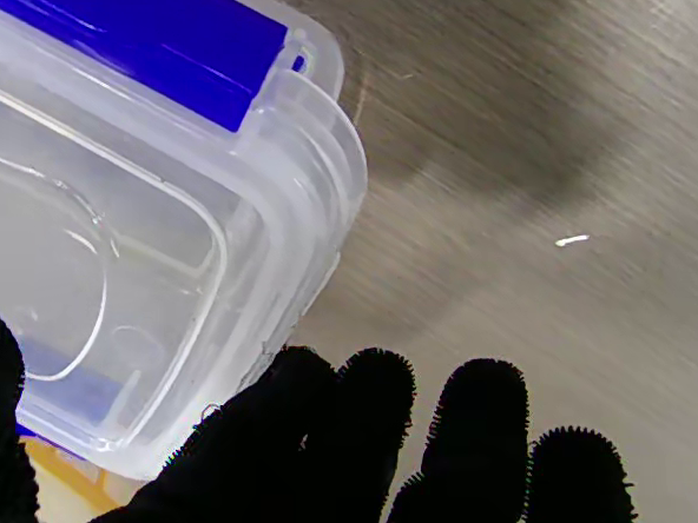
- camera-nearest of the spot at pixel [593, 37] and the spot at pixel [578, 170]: the spot at pixel [593, 37]
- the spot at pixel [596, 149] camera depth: 6.6 inches
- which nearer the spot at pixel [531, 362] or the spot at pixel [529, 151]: the spot at pixel [529, 151]
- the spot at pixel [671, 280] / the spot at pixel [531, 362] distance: 2.4 inches
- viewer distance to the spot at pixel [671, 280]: 7.6 inches
